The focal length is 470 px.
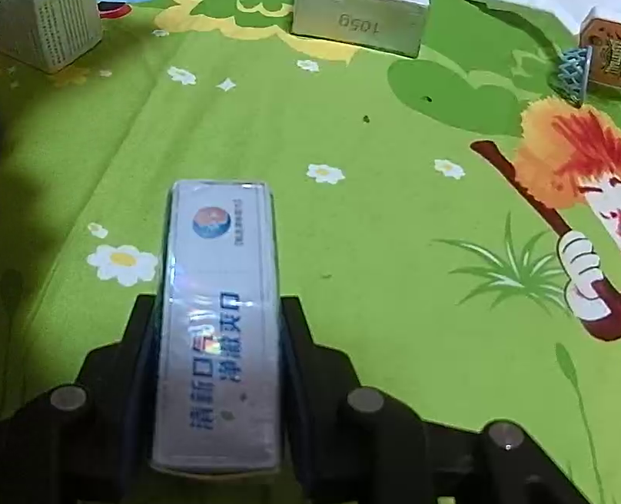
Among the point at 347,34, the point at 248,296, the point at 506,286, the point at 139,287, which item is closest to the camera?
the point at 248,296

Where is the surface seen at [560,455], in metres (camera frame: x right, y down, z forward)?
(0.079, 0.063, 0.121)

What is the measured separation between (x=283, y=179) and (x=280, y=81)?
2.22 inches

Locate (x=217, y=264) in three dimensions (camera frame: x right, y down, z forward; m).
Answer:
(-0.020, 0.003, 0.102)

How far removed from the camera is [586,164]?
198mm

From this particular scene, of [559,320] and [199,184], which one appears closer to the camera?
[199,184]

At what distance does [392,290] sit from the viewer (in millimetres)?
144

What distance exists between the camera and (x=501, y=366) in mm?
135

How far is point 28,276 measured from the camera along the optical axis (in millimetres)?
124

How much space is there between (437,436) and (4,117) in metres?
0.189

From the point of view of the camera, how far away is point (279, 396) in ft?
0.294

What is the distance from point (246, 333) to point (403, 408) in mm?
34

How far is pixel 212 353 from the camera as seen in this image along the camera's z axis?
90 mm

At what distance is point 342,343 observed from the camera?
0.433 feet

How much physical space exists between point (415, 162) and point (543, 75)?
12.7 centimetres

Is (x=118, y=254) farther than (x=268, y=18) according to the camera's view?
No

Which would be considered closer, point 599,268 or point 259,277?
point 259,277

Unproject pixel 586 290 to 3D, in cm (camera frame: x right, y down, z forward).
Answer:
(10.4, 1.7, 15.6)

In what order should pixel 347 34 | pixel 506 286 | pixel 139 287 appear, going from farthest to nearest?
pixel 347 34 → pixel 506 286 → pixel 139 287

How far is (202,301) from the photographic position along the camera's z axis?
96 millimetres

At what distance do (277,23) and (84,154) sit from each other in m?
0.124

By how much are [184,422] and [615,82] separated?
28.0 cm

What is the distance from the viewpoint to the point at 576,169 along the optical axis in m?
0.194
